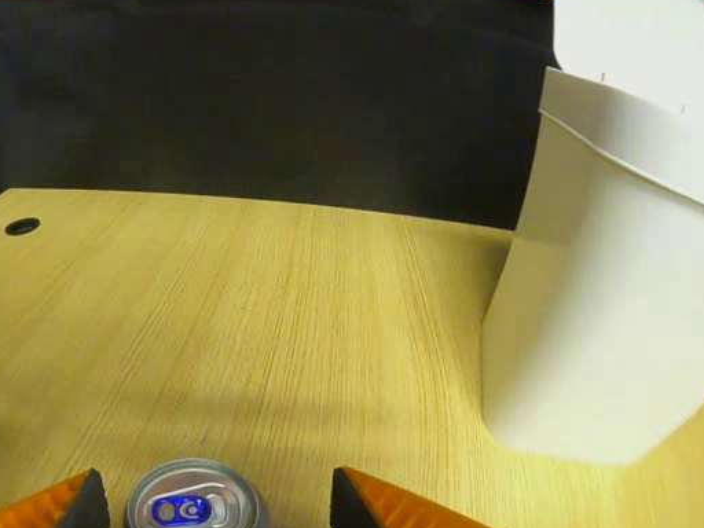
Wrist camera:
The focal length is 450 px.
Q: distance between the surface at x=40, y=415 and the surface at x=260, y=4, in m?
Straight line: 0.508m.
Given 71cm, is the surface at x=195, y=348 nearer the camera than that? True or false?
true
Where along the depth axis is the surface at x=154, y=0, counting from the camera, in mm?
The depth is 386mm.
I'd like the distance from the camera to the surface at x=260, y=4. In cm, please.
40.4cm, roughly.
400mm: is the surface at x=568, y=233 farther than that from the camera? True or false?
false
